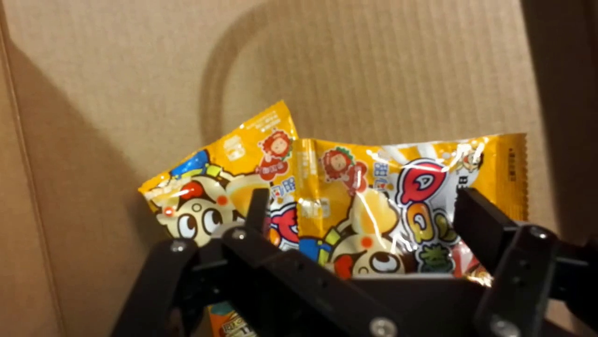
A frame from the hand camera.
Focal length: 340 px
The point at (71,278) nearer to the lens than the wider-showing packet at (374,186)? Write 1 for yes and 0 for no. 0
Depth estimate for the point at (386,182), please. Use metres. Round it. Approximately 0.17 m.
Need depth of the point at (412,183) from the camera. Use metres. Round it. 0.17 m, roughly.
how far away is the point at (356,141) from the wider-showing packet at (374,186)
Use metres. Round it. That's roughly 0.03 m.
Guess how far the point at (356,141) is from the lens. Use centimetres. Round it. The depth is 18 cm.
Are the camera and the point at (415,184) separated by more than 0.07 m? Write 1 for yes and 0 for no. 1
